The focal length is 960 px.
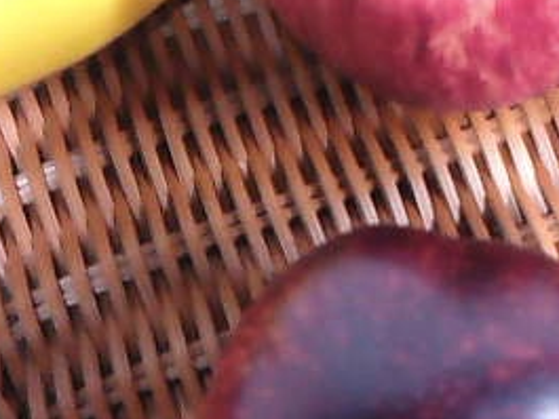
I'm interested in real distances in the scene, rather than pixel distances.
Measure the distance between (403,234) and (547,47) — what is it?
0.04 metres

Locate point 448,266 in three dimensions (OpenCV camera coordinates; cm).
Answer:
(2.1, 0.7, 11.6)

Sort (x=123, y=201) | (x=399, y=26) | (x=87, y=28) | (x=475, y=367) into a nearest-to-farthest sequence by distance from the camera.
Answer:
(x=475, y=367), (x=399, y=26), (x=87, y=28), (x=123, y=201)

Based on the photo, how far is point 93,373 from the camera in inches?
7.00

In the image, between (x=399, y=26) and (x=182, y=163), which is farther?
(x=182, y=163)

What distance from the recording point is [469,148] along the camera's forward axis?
183mm

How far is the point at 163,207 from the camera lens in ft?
0.61

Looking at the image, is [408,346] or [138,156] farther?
[138,156]

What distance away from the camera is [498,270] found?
0.380 feet

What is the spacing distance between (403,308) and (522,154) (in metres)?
0.08

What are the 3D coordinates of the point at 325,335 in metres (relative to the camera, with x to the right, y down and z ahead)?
(0.005, 0.015, 0.113)

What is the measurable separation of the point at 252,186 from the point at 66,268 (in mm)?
37

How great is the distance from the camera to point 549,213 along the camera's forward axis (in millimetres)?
180

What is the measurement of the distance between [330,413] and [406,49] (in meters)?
0.06

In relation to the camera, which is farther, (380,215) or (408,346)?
(380,215)

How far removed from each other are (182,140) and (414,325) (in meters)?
0.09

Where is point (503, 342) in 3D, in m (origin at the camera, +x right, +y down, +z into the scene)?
(0.026, 0.015, 0.109)

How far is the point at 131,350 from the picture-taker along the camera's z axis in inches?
7.13

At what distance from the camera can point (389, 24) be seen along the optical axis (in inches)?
5.27

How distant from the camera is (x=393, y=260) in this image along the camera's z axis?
118 mm

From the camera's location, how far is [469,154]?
183 millimetres

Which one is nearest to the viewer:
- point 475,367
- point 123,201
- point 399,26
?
point 475,367

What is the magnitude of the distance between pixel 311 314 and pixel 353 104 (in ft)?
0.27
